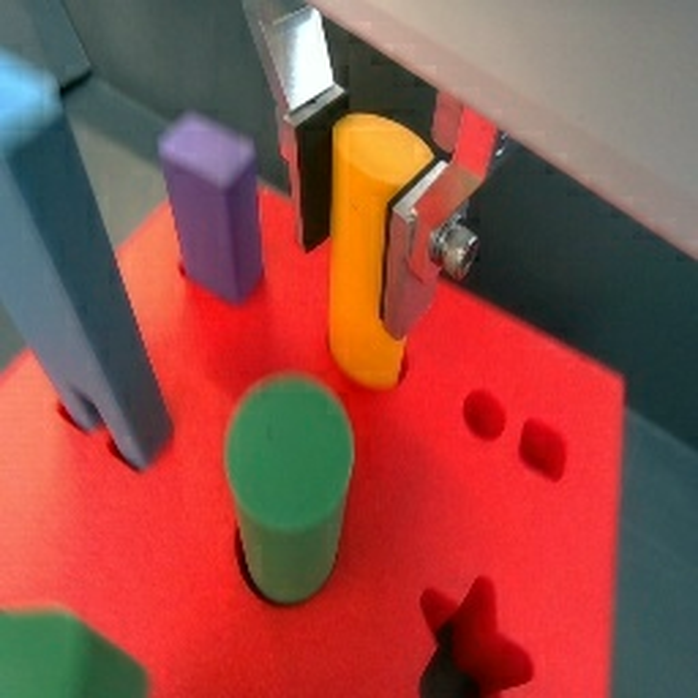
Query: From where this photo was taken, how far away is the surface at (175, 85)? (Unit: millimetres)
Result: The depth is 316mm.
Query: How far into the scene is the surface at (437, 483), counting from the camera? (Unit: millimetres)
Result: Roughly 157mm from the viewpoint.
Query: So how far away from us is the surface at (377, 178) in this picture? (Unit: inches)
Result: I'd say 4.8in.
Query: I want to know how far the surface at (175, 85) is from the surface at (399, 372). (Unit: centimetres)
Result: 25.2cm or so.
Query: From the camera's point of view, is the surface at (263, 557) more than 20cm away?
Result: No.
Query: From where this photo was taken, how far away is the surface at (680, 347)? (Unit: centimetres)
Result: The surface at (680, 347) sits about 22.0cm away.
